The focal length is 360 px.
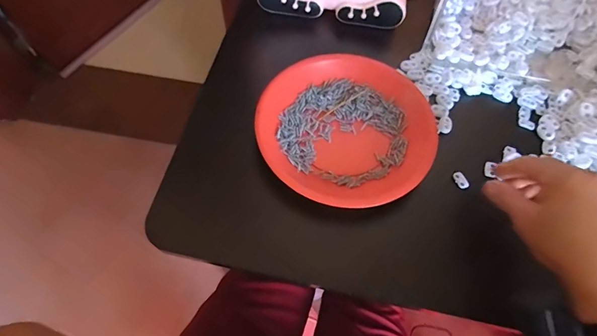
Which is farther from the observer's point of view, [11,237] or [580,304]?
[11,237]

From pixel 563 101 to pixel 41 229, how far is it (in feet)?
4.456

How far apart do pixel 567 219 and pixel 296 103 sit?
0.934 feet

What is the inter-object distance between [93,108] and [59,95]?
129 millimetres

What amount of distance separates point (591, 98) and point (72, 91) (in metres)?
1.564

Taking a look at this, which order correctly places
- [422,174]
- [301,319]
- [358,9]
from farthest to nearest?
1. [301,319]
2. [358,9]
3. [422,174]

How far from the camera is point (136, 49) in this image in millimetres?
1672

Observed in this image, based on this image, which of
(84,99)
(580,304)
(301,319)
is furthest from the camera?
(84,99)

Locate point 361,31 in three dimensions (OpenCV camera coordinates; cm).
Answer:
(8.8, -19.1, 50.9)

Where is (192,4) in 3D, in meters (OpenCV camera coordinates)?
(-0.508, -0.786, 1.742)

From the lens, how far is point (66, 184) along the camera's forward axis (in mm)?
1166

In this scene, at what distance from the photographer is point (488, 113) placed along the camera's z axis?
0.452 m

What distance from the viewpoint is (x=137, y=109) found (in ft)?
4.672

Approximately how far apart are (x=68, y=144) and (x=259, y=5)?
3.214 ft

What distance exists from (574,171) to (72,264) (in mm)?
1289

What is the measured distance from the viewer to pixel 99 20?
155.9 centimetres

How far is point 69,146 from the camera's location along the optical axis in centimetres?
117.4

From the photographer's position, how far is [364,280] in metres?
0.395

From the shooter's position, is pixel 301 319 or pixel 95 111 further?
pixel 95 111

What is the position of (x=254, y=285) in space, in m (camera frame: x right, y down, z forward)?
(-0.068, 0.183, 0.564)

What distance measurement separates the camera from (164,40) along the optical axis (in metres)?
1.763

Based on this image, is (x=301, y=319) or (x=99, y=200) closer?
(x=301, y=319)

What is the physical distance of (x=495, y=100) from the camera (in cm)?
45.6
